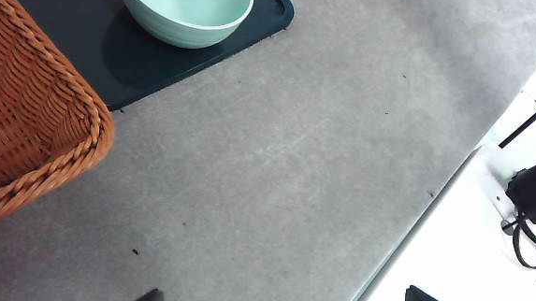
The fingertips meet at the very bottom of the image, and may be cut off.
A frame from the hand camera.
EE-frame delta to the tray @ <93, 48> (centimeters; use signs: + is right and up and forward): [-16.6, +6.2, +28.1]
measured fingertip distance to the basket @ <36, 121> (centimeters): 27.1
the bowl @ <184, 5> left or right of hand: left
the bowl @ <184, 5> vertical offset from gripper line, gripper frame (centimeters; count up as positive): +10.1
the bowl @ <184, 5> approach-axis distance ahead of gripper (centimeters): 36.0
